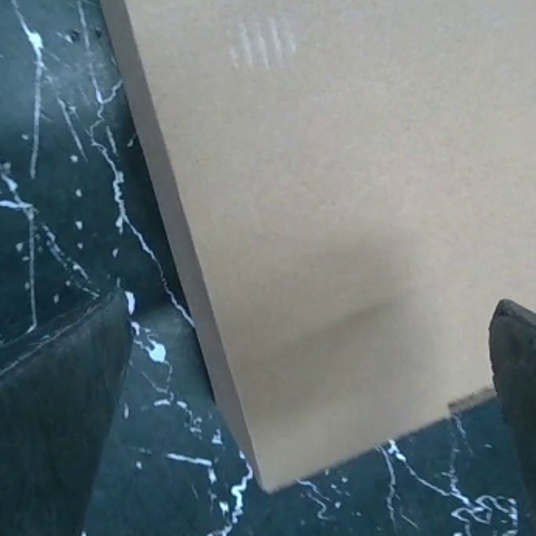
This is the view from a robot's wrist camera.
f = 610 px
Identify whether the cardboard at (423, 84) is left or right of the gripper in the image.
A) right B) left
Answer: A
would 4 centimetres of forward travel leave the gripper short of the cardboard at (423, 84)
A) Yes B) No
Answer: A
